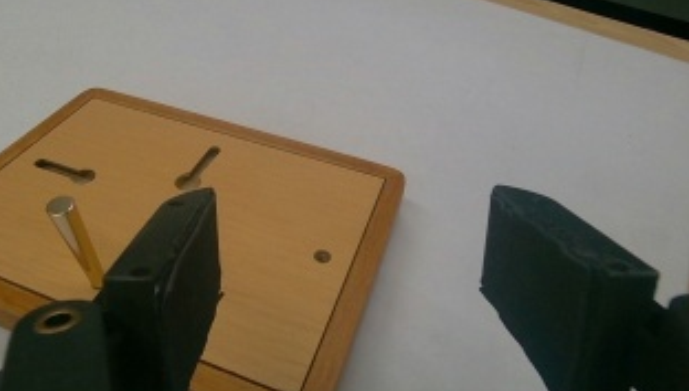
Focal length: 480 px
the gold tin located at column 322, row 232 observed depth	Not found.
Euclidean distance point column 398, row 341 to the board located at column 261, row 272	2.4 in.
